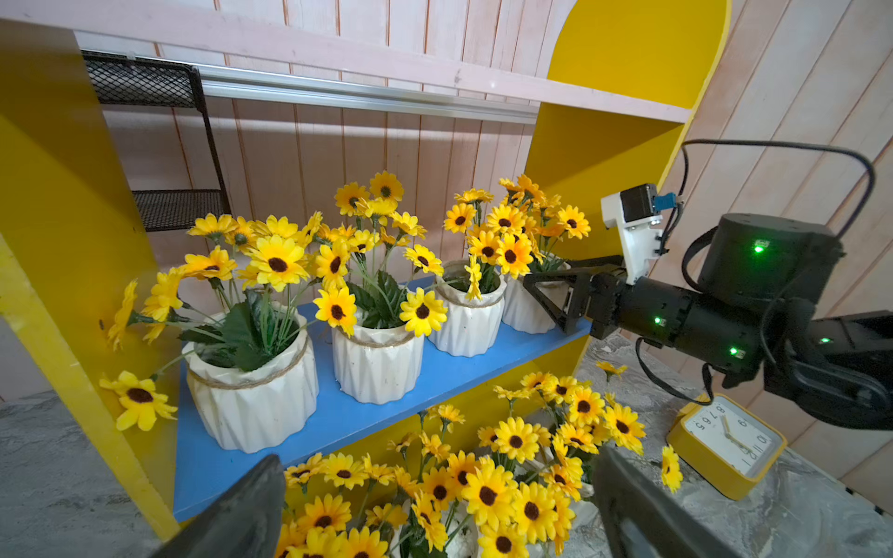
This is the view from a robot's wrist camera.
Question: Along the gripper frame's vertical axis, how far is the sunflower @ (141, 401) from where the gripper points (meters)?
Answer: Shift 0.041 meters down.

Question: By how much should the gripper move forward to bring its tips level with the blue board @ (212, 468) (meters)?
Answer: Something like 0.091 meters.

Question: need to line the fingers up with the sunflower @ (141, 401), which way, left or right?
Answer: Left, judging by the image.

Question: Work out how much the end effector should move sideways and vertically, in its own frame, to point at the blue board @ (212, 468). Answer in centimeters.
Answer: You'd move 17.3 centimeters left and 13.5 centimeters down.

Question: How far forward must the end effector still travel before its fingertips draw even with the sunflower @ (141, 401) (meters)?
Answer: Roughly 0.062 meters.

